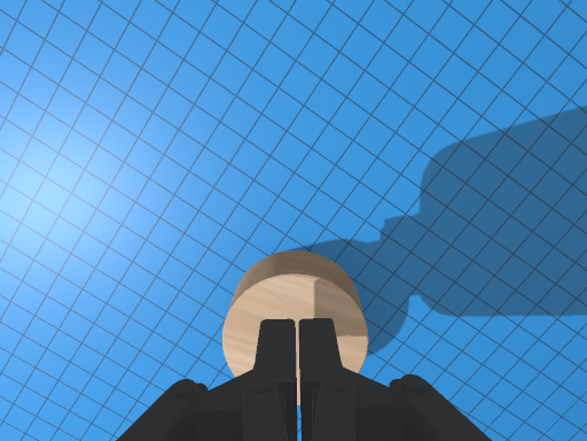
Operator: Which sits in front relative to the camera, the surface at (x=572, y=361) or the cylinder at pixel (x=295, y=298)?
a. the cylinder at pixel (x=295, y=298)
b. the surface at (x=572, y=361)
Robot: a.
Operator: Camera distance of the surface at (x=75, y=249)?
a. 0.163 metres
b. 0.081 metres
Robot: a.
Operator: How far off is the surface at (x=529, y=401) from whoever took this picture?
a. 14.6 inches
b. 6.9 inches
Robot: b.
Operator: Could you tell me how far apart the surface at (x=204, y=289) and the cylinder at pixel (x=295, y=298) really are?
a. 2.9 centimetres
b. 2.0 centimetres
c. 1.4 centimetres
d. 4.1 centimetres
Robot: d.
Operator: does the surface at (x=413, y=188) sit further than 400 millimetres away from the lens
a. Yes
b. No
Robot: b.
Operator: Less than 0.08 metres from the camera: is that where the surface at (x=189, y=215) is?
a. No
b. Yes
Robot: a.
